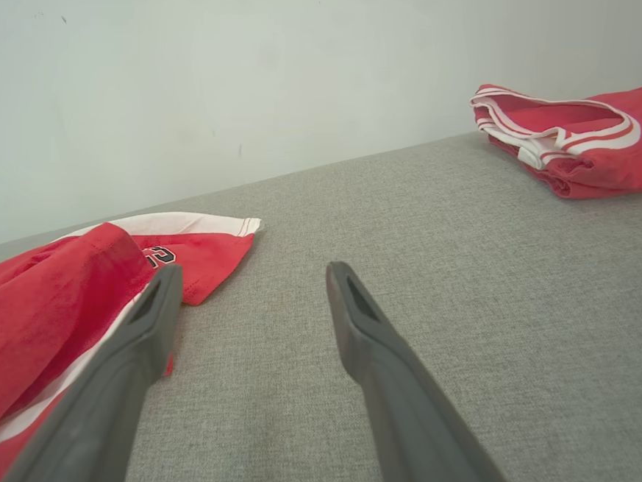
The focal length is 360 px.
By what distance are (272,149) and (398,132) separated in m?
0.198

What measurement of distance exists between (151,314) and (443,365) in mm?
145

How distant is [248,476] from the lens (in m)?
0.147

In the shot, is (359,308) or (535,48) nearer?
(359,308)

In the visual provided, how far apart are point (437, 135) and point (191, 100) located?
15.00 inches

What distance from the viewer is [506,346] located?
0.603 ft

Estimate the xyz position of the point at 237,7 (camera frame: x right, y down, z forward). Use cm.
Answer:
(-11.4, -31.5, 49.3)

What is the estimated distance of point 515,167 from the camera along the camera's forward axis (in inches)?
13.04

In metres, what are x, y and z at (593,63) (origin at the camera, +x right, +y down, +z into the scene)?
(0.377, -0.246, 0.561)

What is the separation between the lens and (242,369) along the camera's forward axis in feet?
0.624

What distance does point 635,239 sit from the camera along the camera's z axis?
232 millimetres

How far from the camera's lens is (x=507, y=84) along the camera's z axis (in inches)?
22.32

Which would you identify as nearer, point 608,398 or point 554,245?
point 608,398

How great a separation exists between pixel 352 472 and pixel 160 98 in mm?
571

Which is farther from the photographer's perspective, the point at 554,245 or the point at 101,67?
the point at 101,67

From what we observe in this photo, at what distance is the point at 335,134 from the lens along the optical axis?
0.587m

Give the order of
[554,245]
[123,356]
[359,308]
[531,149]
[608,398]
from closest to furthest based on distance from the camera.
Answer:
[123,356] < [359,308] < [608,398] < [554,245] < [531,149]

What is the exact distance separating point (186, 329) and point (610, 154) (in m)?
0.285

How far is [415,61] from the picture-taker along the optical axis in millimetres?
545

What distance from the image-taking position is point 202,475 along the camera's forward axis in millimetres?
148

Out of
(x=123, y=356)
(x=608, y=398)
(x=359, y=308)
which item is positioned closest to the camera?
(x=123, y=356)

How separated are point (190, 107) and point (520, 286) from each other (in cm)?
51.4

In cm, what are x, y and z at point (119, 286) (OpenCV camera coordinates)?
(-12.4, 2.8, 20.6)
